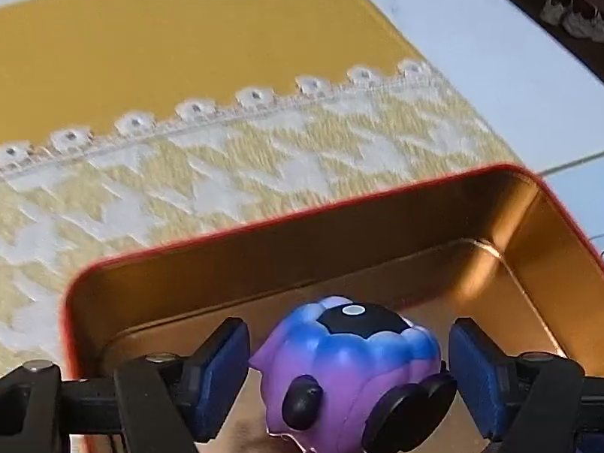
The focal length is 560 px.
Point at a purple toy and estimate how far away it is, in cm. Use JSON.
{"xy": [356, 381], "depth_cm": 12.1}
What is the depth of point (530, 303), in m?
0.242
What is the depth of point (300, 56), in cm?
34.6
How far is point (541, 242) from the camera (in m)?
0.223
